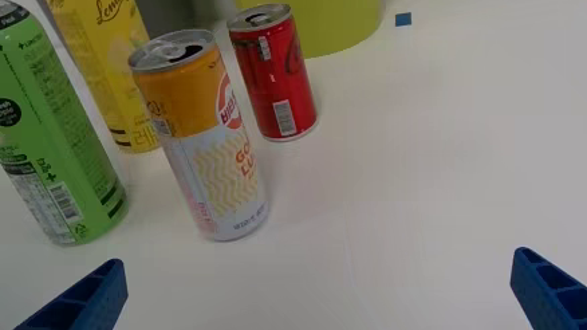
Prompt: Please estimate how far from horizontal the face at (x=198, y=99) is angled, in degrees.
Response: 90

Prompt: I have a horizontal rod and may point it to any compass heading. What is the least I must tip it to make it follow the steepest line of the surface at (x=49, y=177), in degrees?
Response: 89

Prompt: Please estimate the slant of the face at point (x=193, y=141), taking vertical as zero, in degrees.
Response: 1

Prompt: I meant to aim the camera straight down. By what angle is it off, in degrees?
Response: 55

